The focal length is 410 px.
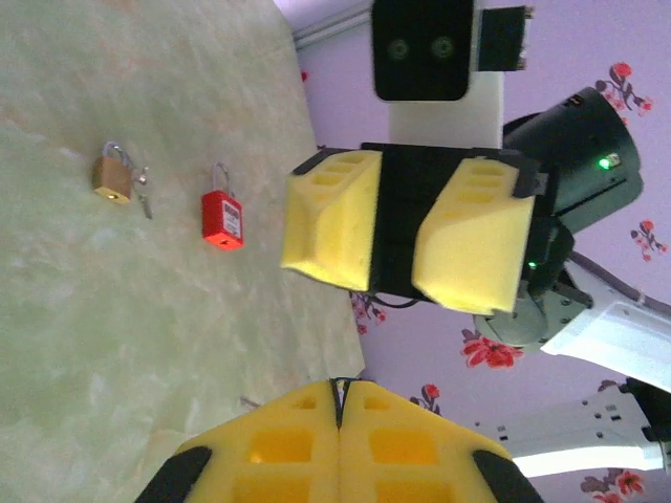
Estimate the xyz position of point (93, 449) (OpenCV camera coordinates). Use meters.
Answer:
(-0.132, 0.108, 0.223)

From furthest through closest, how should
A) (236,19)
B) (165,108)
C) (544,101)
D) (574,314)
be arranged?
1. (544,101)
2. (236,19)
3. (165,108)
4. (574,314)

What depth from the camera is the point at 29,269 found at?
0.703 ft

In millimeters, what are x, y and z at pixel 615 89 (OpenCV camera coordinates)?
(498, -287, 724)

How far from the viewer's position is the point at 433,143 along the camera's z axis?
18.8 centimetres

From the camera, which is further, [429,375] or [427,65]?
[429,375]

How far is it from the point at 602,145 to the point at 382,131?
2.144 ft

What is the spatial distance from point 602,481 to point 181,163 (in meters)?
0.838

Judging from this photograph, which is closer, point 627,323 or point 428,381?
point 627,323

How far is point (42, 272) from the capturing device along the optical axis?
220 mm

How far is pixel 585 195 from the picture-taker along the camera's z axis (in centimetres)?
22.5

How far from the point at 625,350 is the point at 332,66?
0.771 m

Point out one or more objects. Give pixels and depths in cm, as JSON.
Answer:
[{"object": "red padlock", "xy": [222, 215], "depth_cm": 37.5}, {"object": "small key", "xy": [143, 197], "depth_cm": 30.9}, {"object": "brass padlock", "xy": [110, 176], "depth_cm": 27.1}]

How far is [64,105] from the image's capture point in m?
0.260

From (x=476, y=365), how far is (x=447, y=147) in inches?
26.55

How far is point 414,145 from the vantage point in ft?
0.587

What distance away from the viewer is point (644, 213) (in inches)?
27.87

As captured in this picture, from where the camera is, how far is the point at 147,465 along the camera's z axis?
0.254 m
